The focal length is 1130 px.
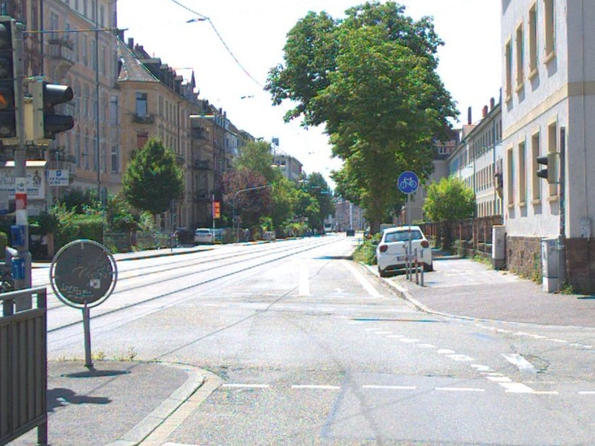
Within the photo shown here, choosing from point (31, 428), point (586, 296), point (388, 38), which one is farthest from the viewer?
point (388, 38)

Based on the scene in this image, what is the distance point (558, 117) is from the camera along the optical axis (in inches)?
953

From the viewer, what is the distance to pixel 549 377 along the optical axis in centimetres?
1188

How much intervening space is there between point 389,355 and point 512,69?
65.6 feet

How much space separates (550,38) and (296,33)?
38.0 m

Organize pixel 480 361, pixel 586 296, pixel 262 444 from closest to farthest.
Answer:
pixel 262 444 → pixel 480 361 → pixel 586 296

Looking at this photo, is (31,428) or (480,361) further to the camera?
(480,361)

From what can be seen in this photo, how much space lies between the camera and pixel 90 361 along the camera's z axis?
12.1 m

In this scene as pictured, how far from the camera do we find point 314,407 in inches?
390

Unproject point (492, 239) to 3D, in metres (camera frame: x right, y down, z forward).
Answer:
(7.07, 0.59, 40.91)

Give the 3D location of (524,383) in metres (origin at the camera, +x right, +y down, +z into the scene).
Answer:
(2.31, 1.56, 11.38)

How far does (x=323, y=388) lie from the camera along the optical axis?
36.2ft

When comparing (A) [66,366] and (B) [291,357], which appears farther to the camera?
(B) [291,357]

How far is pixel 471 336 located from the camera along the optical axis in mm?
15953

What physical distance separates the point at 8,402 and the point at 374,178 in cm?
4546

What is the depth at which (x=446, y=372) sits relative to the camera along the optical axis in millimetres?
12213

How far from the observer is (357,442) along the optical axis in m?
8.29

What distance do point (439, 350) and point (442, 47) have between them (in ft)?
168

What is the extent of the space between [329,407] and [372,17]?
178 feet

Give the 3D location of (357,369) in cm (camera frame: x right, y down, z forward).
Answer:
(66, 151, 1228)

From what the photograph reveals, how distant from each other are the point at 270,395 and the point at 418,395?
55.0 inches

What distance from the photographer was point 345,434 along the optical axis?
28.3 feet

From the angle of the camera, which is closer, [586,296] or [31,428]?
[31,428]
